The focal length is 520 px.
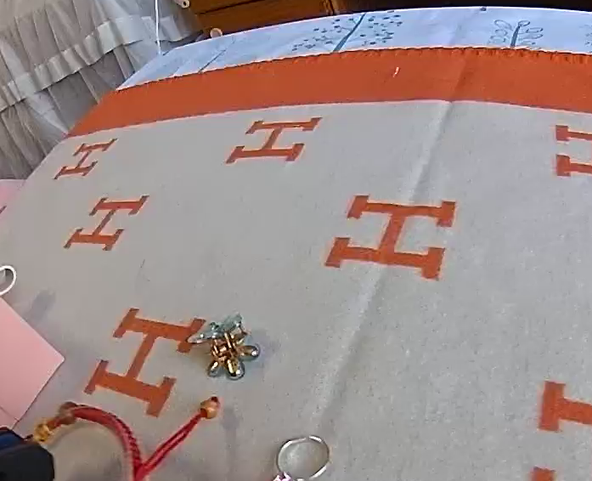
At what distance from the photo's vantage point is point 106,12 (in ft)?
3.570

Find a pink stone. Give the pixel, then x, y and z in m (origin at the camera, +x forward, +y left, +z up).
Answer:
(299, 470), at (0.143, -0.001, -0.067)

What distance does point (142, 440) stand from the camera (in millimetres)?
170

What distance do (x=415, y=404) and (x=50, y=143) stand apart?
5.218 ft

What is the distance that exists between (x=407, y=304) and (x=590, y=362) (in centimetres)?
6.6

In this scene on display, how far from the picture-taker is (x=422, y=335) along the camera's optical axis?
16.6 cm

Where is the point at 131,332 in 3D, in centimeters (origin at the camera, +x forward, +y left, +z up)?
(21.4, 7.1, -3.7)

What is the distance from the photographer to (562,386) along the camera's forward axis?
13.6 cm

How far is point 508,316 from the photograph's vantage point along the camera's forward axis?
0.160m

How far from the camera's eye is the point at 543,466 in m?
0.120

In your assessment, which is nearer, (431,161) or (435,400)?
(435,400)

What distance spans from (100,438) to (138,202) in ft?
0.526

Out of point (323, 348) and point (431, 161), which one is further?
point (431, 161)

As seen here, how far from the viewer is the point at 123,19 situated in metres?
1.106

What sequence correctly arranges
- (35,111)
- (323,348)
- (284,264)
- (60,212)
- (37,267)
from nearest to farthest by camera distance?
(323,348) → (284,264) → (37,267) → (60,212) → (35,111)

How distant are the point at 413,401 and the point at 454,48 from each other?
258 mm

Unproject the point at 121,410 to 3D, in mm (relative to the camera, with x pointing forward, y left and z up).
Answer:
(184, 68, -62)

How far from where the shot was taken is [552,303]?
159mm
